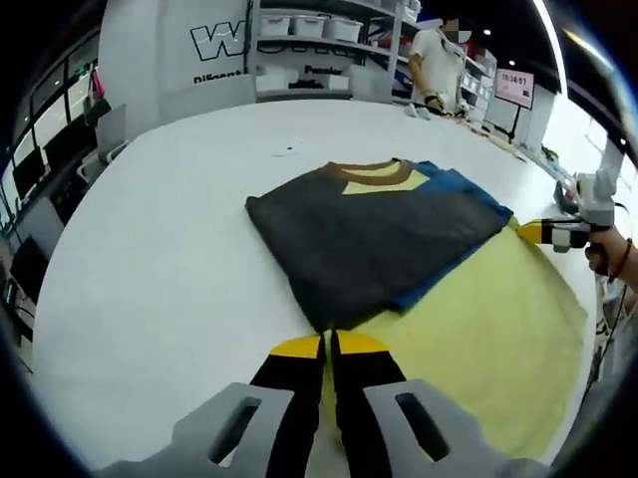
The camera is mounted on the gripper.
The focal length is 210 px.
What's the camera's distance to the point at (199,186), in millimeters? -> Relative to the camera, the point at (199,186) sits at a depth of 236 millimeters.
Please determine how far apart the point at (454,390) and the point at (244,118) are. Answer in millimeters. -> The straight-line distance between the point at (454,390) and the point at (244,118) is 684 millimeters.
camera-to-point at (280,184) minus camera-to-point at (288,326), in millimeters? -> Compared with the point at (288,326), the point at (280,184) is farther from the lens by 116 millimeters.
